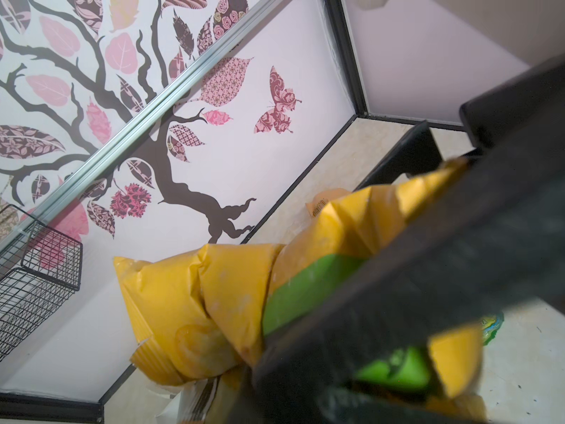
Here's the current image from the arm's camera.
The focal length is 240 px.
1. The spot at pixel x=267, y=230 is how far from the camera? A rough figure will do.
72cm.
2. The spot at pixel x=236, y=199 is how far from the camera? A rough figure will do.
72cm.
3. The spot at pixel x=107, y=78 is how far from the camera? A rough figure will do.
44cm.
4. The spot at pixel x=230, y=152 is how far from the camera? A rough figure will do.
66cm.
